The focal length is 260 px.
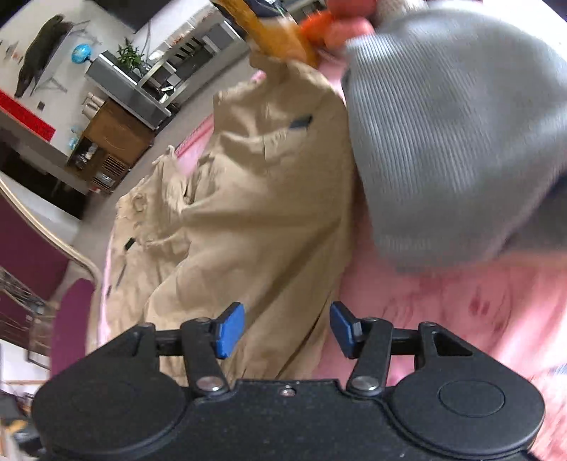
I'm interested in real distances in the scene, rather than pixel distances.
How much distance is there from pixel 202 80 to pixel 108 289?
2106 millimetres

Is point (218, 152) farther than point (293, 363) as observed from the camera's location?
Yes

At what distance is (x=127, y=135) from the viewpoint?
1784mm

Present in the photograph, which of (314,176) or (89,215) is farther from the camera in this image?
(89,215)

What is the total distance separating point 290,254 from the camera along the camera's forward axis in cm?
24.1

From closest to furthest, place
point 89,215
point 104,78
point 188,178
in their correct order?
1. point 188,178
2. point 104,78
3. point 89,215

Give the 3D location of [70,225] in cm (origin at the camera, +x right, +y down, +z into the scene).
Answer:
(-300.2, -30.6, 268.4)

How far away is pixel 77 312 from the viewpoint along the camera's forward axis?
47.5 centimetres

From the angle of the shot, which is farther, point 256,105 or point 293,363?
point 256,105

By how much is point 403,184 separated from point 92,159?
262.0 centimetres

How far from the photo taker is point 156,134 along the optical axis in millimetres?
2015

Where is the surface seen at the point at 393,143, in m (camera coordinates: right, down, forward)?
(0.063, -0.064, 0.146)

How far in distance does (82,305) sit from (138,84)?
196.2 centimetres

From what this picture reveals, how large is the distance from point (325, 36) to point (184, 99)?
2.175 m

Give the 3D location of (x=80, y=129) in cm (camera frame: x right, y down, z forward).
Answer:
(-200.0, -112.7, 172.9)

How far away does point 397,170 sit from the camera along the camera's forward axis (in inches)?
5.70

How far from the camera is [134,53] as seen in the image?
4.655 feet

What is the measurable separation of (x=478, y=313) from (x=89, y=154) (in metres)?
2.680

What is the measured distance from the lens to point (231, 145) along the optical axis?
368 mm

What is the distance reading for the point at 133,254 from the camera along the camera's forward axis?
0.444m

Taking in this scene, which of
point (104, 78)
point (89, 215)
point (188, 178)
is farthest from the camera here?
point (89, 215)

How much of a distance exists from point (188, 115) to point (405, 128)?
203.9 centimetres

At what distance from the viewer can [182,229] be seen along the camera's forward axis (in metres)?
0.348
